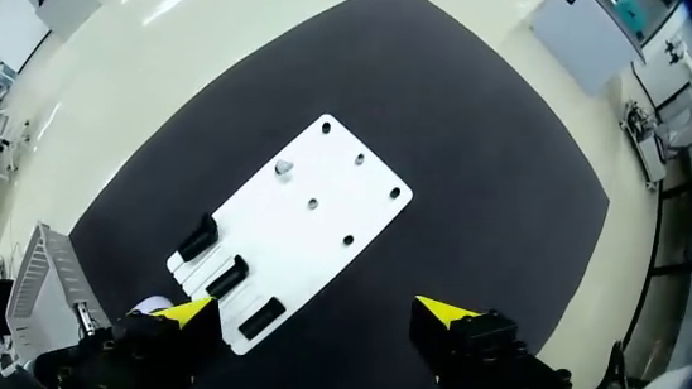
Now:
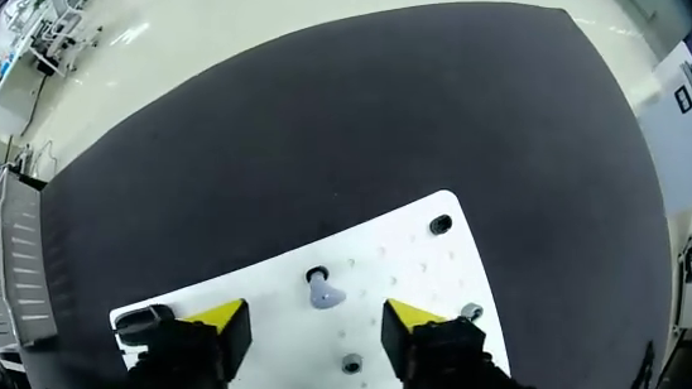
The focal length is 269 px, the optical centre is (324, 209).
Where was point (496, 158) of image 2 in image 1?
[350, 92]
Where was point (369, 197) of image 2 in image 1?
[291, 131]
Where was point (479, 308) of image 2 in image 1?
[362, 154]
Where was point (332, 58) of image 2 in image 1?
[252, 78]
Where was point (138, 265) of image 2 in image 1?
[180, 221]
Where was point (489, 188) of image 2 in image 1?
[349, 106]
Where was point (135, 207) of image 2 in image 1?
[167, 191]
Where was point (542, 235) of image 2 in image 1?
[392, 116]
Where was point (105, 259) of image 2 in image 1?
[152, 234]
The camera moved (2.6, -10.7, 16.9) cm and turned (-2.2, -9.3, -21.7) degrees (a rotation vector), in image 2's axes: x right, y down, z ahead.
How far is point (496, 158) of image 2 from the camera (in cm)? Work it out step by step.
In image 1: (350, 92)
Lens distortion: too large to triangulate
Depth ≈ 16.7 cm
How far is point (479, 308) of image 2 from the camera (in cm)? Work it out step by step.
In image 1: (362, 154)
Lens distortion: too large to triangulate
Depth ≈ 13.4 cm
